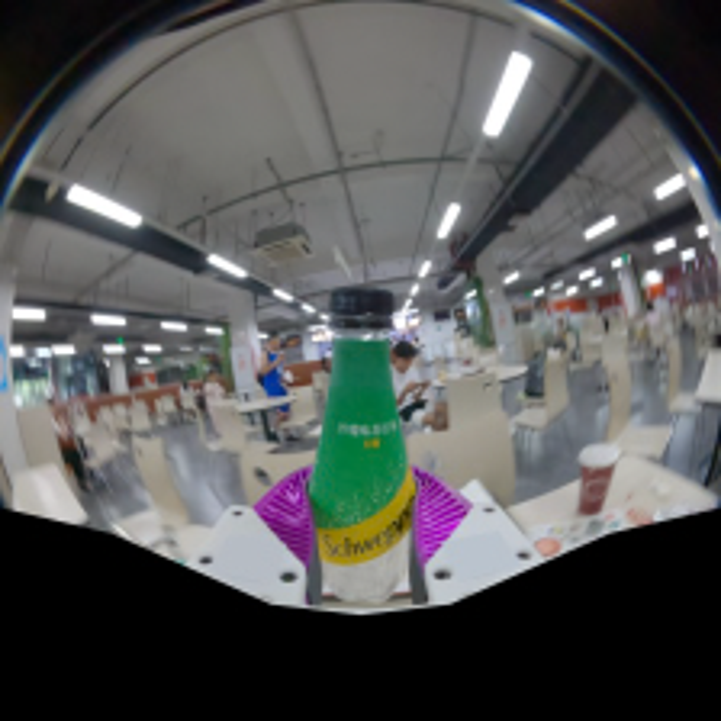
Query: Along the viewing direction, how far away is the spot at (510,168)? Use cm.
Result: Close to 301.4 centimeters.
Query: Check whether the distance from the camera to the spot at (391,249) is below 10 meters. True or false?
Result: true
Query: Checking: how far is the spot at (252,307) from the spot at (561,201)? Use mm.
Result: That's roughly 7549 millimeters.
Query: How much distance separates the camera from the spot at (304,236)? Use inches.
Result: Somewhere near 153.1 inches.
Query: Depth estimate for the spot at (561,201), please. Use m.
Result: Maybe 3.413 meters.
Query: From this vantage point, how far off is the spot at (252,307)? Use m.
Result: Estimated at 6.983 meters.
